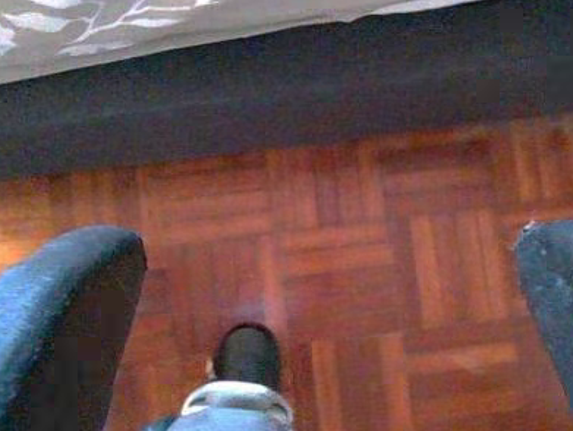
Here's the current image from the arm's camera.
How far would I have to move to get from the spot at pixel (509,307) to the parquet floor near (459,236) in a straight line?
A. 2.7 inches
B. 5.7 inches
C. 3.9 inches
C.
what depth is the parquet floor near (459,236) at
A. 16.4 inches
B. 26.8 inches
B.
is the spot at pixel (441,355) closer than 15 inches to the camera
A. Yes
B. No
B.
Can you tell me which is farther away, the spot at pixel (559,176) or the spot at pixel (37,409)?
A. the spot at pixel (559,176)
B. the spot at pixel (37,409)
A.
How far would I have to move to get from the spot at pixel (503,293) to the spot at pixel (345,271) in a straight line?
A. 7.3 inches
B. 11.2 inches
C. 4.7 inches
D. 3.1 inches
A.
